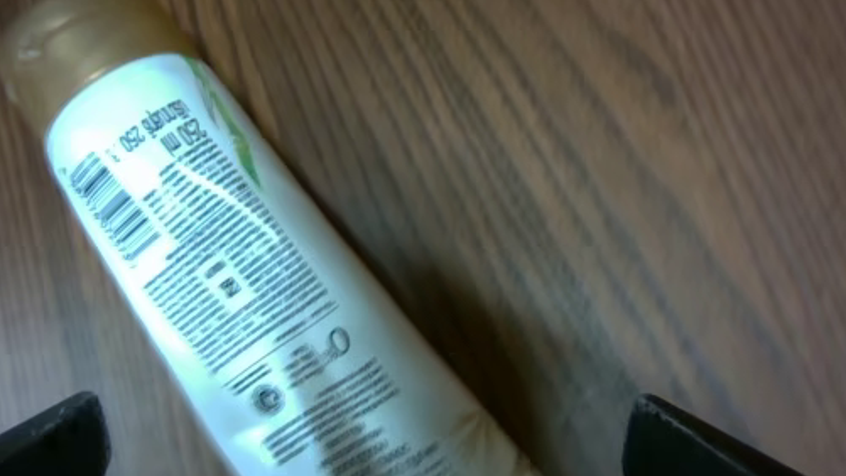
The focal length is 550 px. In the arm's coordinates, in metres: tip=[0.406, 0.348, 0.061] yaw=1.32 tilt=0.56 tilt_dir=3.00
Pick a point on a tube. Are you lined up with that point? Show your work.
Tube: at (362, 444)
Where the gripper would land: (372, 392)
Gap right in the picture ≈ -0.002 m
Gap up in the picture ≈ -0.012 m
Picture right, in the arm's axes = (cos(yaw), sin(yaw)) = (cos(1.32), sin(1.32)) = (0.248, 0.969)
Picture up, in the arm's axes = (-sin(yaw), cos(yaw)) = (-0.969, 0.248)
Move = gap right × picture right + gap up × picture up = -0.002 × (0.248, 0.969) + (-0.012) × (-0.969, 0.248) = (0.011, -0.005) m
Goal = tip + move = (0.406, 0.348) + (0.011, -0.005) = (0.417, 0.343) m
Distance to move = √(0.011² + (-0.005)²) = 0.012 m
Lined up (within 0.02 m)? 0.012 < 0.02, so yes
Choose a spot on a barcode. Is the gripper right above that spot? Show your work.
Barcode: at (122, 218)
Where the gripper would land: (372, 392)
Gap right in the picture ≈ -0.060 m
Gap up in the picture ≈ 0.039 m
Picture right, in the arm's axes = (cos(yaw), sin(yaw)) = (cos(1.32), sin(1.32)) = (0.248, 0.969)
Picture up, in the arm's axes = (-sin(yaw), cos(yaw)) = (-0.969, 0.248)
Move = gap right × picture right + gap up × picture up = -0.060 × (0.248, 0.969) + 0.039 × (-0.969, 0.248) = (-0.053, -0.048) m
Goal = tip + move = (0.406, 0.348) + (-0.053, -0.048) = (0.353, 0.300) m
Distance to move = √((-0.053)² + (-0.048)²) = 0.072 m
Lined up (within 0.02 m)? 0.072 ≥ 0.02, so no
